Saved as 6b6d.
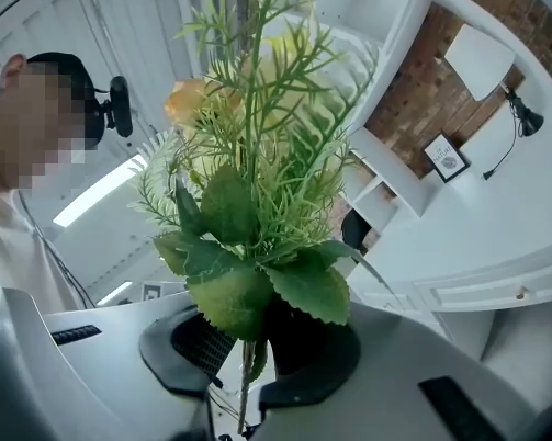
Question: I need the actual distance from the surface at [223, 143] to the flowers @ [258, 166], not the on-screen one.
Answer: approximately 2.2 centimetres

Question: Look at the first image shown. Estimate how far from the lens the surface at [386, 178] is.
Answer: approximately 68.0 centimetres

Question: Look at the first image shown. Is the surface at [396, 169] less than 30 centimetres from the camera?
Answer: no

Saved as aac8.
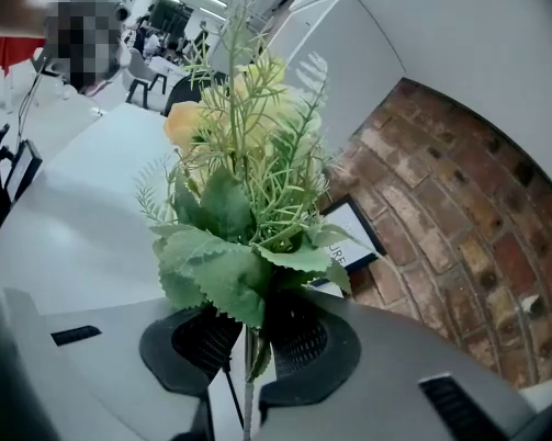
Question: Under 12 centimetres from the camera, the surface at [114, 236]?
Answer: no

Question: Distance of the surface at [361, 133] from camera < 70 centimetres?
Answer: yes

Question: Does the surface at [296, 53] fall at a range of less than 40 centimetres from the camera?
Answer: yes

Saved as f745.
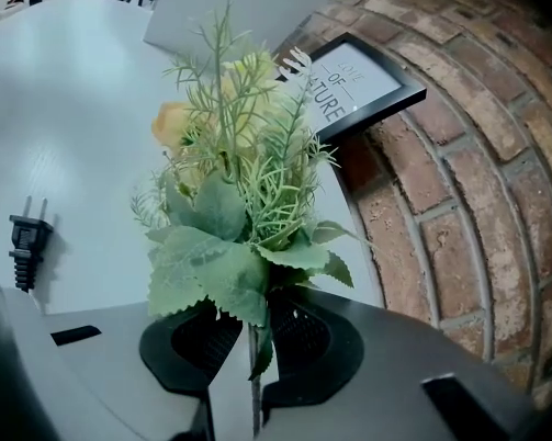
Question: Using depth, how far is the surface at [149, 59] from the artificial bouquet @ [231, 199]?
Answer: approximately 27.4 centimetres

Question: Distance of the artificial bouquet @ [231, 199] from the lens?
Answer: approximately 8.7 centimetres

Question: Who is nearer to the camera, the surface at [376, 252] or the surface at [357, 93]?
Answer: the surface at [357, 93]

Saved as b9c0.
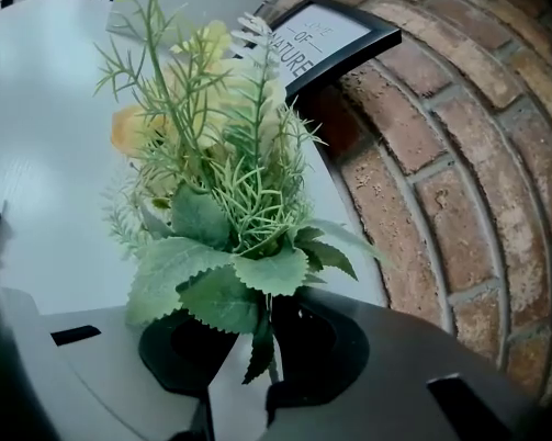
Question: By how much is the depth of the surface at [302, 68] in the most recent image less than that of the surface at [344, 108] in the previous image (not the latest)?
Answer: 2.8 centimetres

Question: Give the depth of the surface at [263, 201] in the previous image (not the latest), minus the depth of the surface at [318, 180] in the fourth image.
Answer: -4.0 centimetres

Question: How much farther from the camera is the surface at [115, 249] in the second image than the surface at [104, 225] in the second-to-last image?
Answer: 10.5 centimetres

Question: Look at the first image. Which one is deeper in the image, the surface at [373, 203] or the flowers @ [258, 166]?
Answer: the surface at [373, 203]

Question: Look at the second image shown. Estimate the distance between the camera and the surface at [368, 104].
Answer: approximately 30.4 centimetres

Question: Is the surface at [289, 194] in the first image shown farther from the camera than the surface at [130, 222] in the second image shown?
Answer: no

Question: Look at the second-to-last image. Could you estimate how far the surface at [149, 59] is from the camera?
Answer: approximately 13.3 centimetres

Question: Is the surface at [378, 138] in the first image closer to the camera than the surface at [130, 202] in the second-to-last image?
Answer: no

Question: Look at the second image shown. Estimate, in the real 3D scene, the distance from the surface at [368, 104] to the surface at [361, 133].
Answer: approximately 13.1 centimetres

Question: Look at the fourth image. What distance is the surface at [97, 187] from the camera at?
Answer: approximately 7.2 centimetres

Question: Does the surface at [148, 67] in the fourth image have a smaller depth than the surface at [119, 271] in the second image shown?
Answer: yes

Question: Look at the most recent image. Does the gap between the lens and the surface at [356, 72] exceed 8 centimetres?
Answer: yes

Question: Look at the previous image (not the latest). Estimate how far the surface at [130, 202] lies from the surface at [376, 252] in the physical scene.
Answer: approximately 25.3 centimetres

